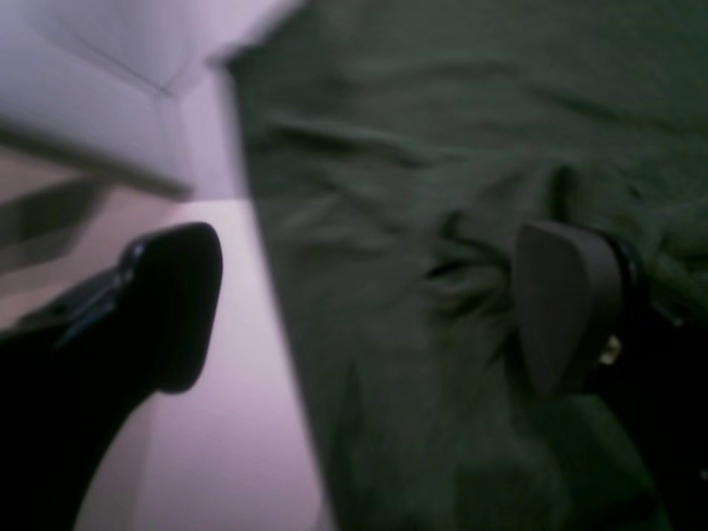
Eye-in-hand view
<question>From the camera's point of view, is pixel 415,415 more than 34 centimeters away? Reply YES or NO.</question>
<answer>NO</answer>
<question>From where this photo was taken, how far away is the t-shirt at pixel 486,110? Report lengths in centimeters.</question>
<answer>21.4 centimeters</answer>
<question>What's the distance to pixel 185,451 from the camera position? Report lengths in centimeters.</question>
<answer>32.3 centimeters</answer>
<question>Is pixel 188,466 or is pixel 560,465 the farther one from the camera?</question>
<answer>pixel 188,466</answer>
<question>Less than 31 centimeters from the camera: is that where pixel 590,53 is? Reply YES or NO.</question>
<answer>YES</answer>
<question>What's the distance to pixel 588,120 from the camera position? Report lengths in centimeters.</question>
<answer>18.9 centimeters</answer>
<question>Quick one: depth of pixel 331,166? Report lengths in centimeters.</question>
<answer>26.2 centimeters</answer>
